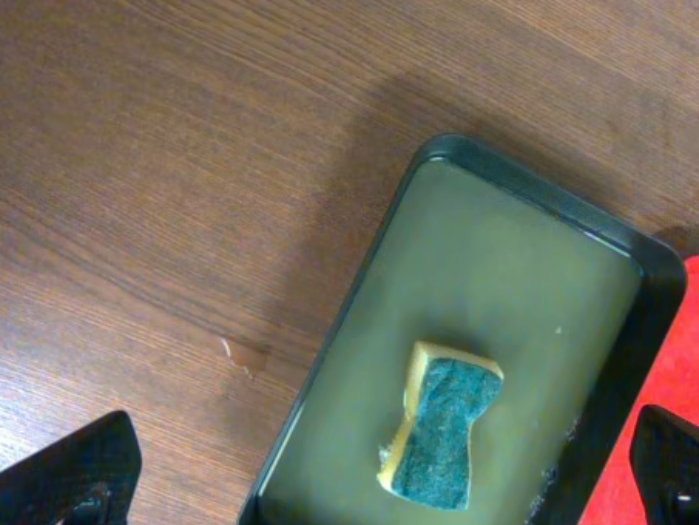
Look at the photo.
1. What's the straight distance from the surface at (x=412, y=164) over to the surface at (x=662, y=132)?
A. 8.7 cm B. 18.8 cm
B
2. For this image, determine the depth of the surface at (x=574, y=431).
A. 32.3 cm B. 9.2 cm C. 17.3 cm
A
3. Quick check: how far is the surface at (x=468, y=3) from the surface at (x=405, y=82)?
A. 6.8 cm B. 10.1 cm
A
4. Give an estimate of the distance between the surface at (x=574, y=431) and the surface at (x=39, y=331).
A. 34.5 cm B. 95.3 cm C. 57.3 cm D. 158.4 cm
A
5. please estimate depth for the surface at (x=687, y=260)
A. 32.0 cm B. 61.0 cm
A
6. How far away from the viewer does the surface at (x=39, y=331) sit?
A. 55.6 cm B. 18.0 cm C. 10.3 cm D. 31.7 cm
D
7. Give me the depth of the surface at (x=662, y=132).
A. 125.8 cm B. 64.2 cm C. 16.7 cm D. 32.8 cm
D
